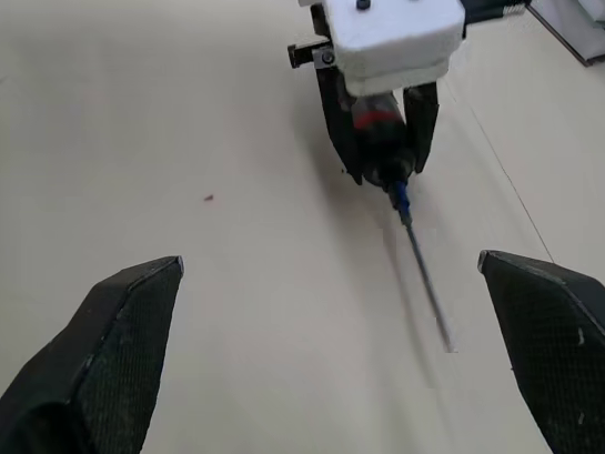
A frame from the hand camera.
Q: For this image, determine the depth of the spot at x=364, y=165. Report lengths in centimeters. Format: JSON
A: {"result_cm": 25.6}
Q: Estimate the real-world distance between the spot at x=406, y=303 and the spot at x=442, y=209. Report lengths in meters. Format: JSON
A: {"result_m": 0.079}
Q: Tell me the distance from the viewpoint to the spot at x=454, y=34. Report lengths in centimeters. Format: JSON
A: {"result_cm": 14.6}
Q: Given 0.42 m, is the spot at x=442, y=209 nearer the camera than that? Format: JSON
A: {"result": true}
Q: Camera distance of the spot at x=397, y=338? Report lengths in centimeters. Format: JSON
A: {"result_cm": 23.9}
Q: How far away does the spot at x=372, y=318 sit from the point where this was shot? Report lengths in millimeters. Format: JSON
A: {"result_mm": 242}
